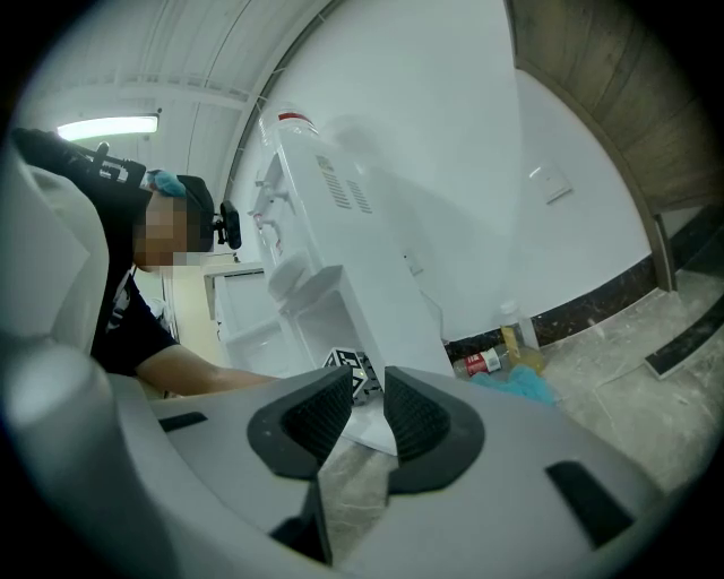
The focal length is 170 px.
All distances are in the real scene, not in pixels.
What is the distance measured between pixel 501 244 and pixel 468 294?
0.168 metres

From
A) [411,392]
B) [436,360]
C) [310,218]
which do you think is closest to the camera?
[411,392]

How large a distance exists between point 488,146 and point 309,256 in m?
0.569

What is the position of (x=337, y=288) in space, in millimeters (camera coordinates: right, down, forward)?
(-52, 5, 319)

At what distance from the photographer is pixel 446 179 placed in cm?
44.1

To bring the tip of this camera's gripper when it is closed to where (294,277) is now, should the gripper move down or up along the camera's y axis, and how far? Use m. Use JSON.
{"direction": "up", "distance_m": 0.071}

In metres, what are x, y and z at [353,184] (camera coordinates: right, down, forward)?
(-0.036, -0.308, 0.473)

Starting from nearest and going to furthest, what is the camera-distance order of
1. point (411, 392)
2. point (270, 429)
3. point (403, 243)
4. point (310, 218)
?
point (270, 429), point (411, 392), point (310, 218), point (403, 243)

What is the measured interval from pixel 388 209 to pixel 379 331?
0.451 m

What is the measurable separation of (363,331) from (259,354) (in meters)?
0.437

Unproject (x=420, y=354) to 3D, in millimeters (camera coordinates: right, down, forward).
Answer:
(123, 154, 360)

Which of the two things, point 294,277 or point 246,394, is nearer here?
point 246,394

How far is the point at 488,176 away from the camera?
367 millimetres

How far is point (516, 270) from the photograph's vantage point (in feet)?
1.206

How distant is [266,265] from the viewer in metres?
0.483

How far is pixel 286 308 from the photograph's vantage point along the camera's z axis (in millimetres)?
432

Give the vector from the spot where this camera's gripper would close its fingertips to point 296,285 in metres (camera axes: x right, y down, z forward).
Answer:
(-0.134, -0.055, 0.231)

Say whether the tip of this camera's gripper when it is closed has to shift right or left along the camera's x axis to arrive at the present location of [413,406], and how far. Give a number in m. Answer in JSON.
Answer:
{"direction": "right", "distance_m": 0.032}

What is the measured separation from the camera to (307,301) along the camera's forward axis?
1.298 feet

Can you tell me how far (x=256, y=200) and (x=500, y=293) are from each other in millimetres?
761

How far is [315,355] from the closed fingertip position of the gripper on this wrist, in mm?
411

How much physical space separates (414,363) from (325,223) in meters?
0.340

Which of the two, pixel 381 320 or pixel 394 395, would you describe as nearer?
pixel 394 395

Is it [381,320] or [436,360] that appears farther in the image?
[436,360]

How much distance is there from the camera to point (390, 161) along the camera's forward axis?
21.07 inches

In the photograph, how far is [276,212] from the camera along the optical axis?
0.436m

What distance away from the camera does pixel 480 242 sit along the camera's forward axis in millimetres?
420
